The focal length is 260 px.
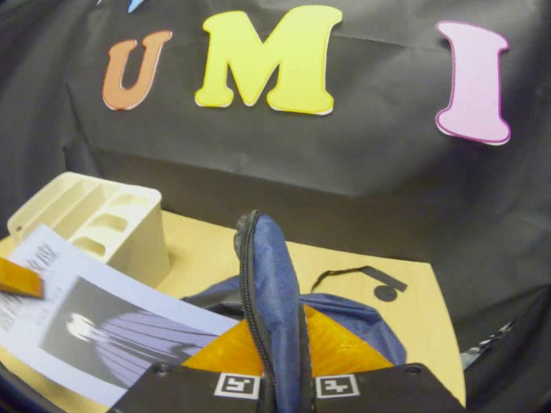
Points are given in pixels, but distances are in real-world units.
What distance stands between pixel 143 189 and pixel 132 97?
0.456m

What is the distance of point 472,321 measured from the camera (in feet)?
1.664

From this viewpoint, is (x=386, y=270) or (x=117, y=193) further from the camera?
(x=386, y=270)

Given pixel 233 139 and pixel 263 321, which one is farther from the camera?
pixel 233 139

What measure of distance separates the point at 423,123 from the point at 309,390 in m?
0.497

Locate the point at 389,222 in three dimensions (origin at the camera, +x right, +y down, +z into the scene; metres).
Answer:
(0.248, 0.038, 0.527)

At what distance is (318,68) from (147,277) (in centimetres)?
55.8

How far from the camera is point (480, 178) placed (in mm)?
398

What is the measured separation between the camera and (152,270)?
16.28 inches

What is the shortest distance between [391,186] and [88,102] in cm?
108.3

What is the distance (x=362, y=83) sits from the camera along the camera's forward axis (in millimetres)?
432

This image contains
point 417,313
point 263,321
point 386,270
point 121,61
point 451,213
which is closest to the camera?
point 263,321

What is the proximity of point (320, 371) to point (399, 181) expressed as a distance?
47.5 cm

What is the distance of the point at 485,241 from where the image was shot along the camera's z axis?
0.442 metres

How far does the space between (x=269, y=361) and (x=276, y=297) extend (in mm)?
43

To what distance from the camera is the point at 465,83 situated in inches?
12.96

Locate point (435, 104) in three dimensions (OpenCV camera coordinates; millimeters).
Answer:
(293, -218, 379)

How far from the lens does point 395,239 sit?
0.546 m

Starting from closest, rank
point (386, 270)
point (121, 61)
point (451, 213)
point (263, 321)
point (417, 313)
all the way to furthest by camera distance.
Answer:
1. point (263, 321)
2. point (417, 313)
3. point (451, 213)
4. point (386, 270)
5. point (121, 61)

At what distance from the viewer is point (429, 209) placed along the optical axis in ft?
1.564

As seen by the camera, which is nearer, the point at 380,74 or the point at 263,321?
the point at 263,321

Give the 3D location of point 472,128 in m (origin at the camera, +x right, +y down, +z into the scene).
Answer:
(0.361, -0.167, 0.357)

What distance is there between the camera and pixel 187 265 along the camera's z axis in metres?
0.516
